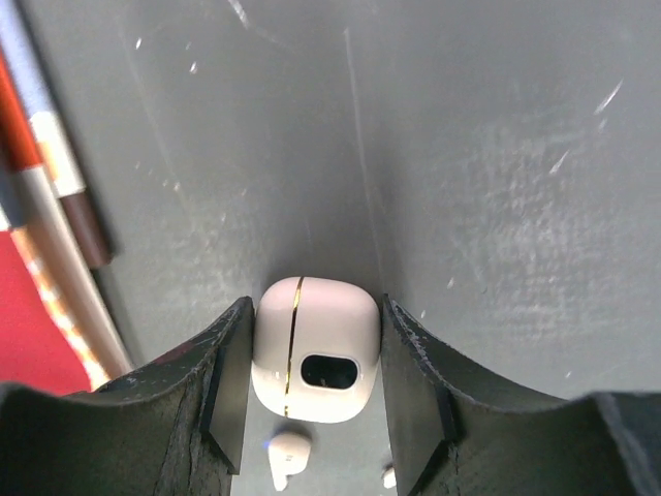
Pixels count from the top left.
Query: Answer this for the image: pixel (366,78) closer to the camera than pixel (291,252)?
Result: yep
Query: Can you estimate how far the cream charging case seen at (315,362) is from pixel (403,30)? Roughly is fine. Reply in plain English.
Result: ~4 inches
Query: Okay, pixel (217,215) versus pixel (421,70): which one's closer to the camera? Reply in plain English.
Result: pixel (421,70)
